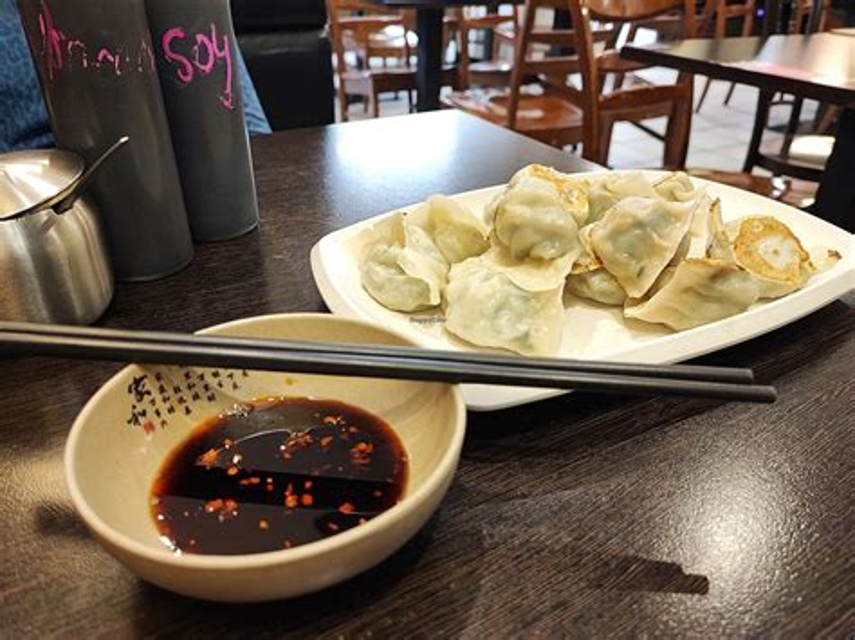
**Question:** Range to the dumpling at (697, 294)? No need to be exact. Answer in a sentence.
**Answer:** The estimated depth of the dumpling at (697, 294) from the camera is 442 mm.

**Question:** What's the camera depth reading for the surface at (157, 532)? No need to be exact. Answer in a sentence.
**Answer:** The range from the camera to the surface at (157, 532) is 364 mm.

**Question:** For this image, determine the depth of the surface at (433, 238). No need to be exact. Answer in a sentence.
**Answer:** In camera coordinates, the surface at (433, 238) has a depth of 486 mm.

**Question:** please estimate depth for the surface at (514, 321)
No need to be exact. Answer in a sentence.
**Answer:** The surface at (514, 321) is at a depth of 436 mm.

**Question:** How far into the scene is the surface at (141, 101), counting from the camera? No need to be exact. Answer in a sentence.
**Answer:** The distance between the camera and the surface at (141, 101) comes out to 459 mm.

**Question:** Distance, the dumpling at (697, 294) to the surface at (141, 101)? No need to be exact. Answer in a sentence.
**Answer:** A straight line from the dumpling at (697, 294) to the surface at (141, 101) would be 292 mm long.

